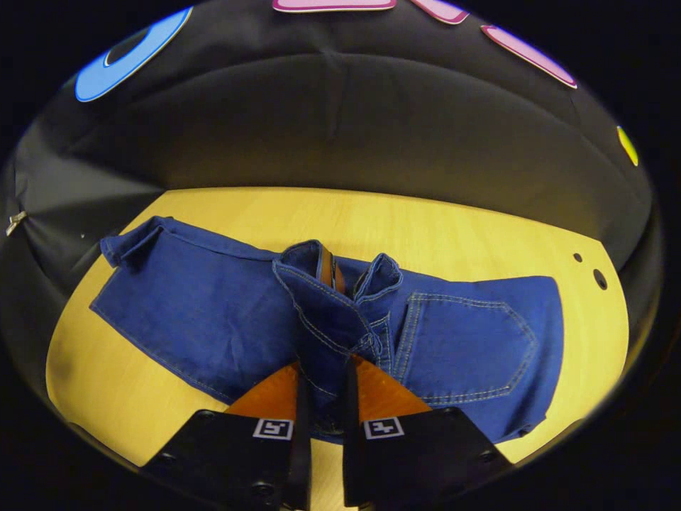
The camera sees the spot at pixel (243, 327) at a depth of 0.193 metres.
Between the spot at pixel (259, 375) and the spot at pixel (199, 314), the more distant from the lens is the spot at pixel (199, 314).
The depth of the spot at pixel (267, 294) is 0.216 metres.
